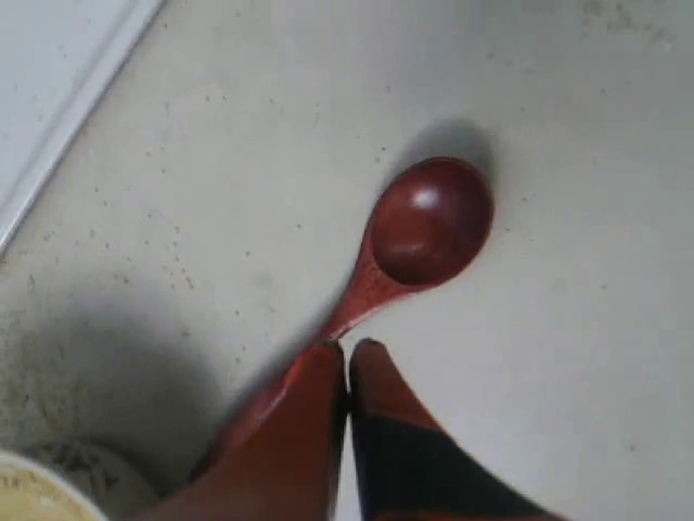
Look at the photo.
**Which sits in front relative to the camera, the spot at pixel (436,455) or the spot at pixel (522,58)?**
The spot at pixel (436,455).

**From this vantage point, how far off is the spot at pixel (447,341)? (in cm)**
20.6 centimetres.

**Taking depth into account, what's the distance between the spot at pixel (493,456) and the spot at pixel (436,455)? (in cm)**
14.8 centimetres.

